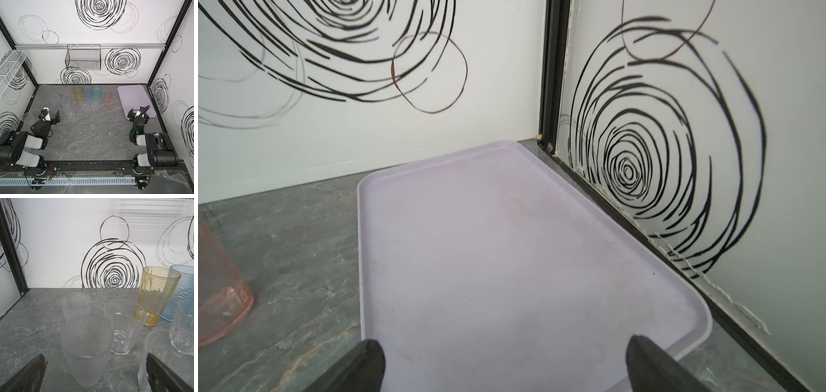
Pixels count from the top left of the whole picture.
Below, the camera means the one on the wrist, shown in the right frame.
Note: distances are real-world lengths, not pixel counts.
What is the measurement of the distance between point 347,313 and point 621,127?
38.8 centimetres

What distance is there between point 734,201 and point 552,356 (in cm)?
21.8

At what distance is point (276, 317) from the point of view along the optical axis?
0.226m

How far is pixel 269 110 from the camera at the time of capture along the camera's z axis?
37.8cm

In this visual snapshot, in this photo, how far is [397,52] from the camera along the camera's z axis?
1.312 feet

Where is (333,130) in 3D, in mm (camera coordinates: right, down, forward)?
(-297, -102, 417)

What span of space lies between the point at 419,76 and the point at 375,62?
67 mm

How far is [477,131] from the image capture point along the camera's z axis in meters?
0.500

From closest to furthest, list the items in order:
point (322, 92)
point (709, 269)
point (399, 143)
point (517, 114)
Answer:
point (709, 269) → point (322, 92) → point (399, 143) → point (517, 114)

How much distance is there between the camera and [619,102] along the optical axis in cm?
36.3

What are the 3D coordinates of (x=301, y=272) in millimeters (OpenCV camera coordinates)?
(-227, 77, 266)

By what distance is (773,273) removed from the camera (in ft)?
0.752

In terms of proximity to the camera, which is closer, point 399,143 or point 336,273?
point 336,273

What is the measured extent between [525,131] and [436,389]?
0.446 metres

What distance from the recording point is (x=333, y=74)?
1.262 feet

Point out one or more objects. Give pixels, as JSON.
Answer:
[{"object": "pink glass", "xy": [199, 289]}]

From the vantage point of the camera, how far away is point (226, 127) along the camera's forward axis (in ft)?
1.214

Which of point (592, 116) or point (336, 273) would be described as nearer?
point (336, 273)
